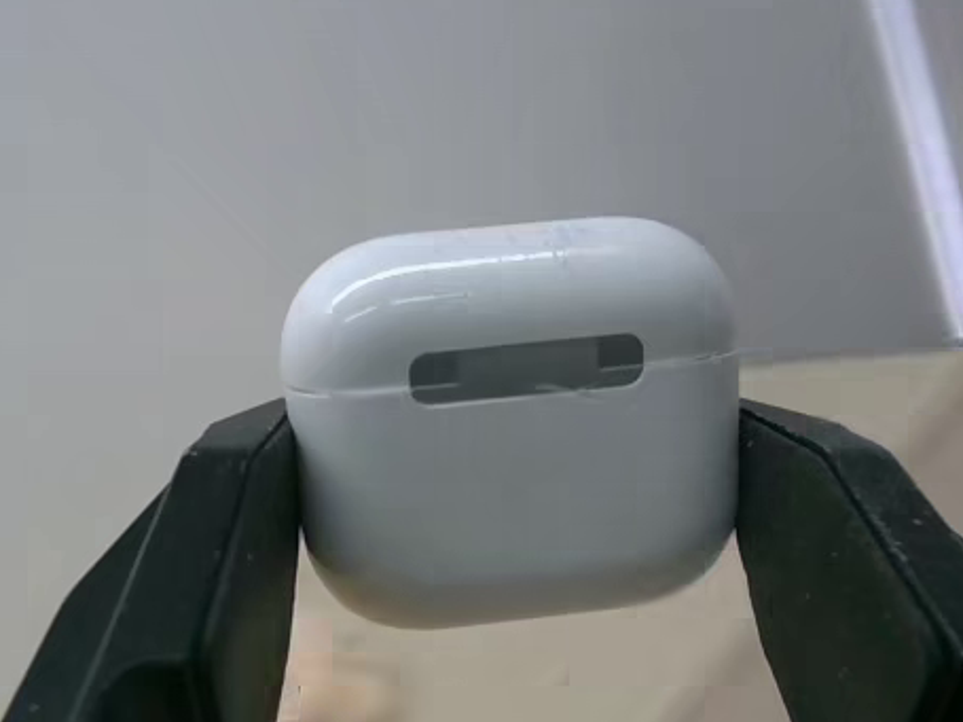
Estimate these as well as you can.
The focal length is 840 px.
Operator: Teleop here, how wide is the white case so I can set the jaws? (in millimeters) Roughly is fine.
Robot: Approximately 47 millimeters.
